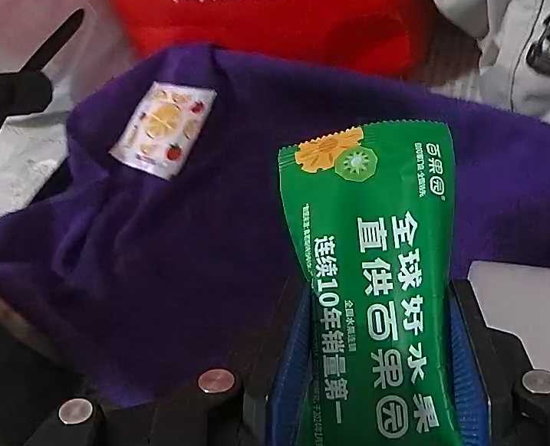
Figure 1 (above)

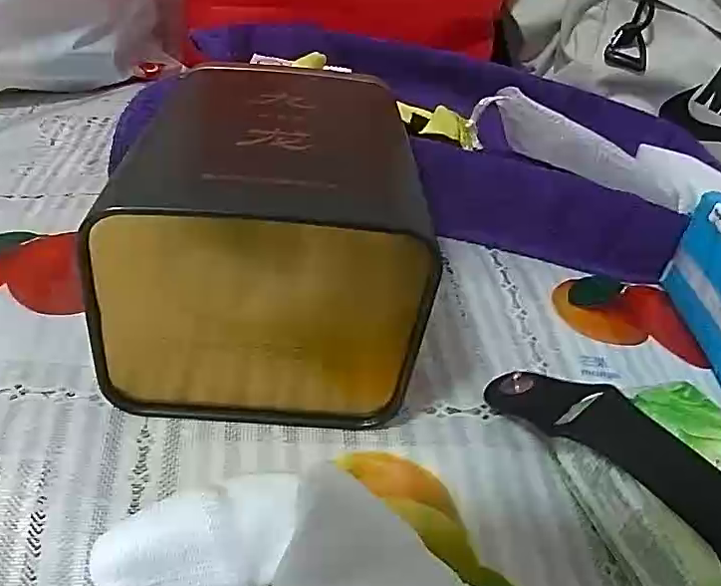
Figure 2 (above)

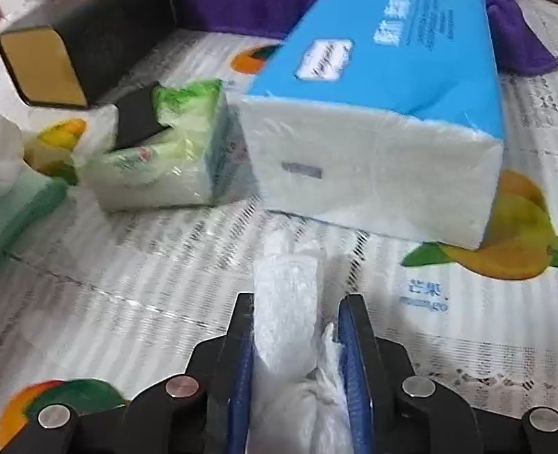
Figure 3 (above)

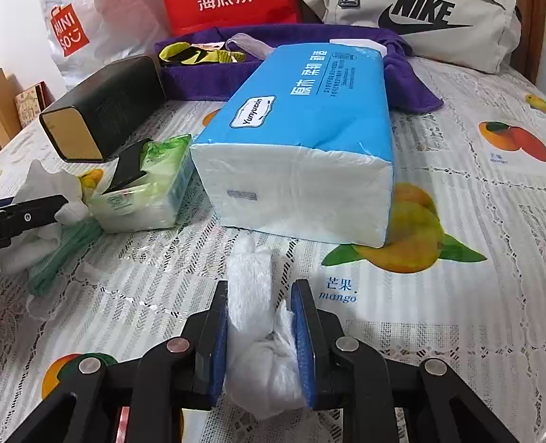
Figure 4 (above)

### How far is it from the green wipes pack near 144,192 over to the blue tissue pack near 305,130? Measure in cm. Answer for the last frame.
9.3 cm

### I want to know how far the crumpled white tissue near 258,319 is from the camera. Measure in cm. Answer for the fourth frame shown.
10.0 cm

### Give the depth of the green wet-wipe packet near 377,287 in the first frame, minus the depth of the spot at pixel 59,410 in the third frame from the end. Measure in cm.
-4.0 cm

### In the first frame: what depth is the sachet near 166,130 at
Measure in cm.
29.9 cm

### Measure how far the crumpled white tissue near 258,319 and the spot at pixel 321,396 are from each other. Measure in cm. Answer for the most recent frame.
4.2 cm

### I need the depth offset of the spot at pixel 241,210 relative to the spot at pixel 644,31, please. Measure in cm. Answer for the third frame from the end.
-27.9 cm

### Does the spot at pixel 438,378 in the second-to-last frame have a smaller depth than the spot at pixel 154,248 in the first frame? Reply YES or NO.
YES

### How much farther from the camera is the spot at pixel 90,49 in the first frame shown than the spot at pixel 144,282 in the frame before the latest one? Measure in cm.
19.9 cm

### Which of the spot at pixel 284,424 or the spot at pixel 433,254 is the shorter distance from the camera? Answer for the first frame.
The spot at pixel 284,424

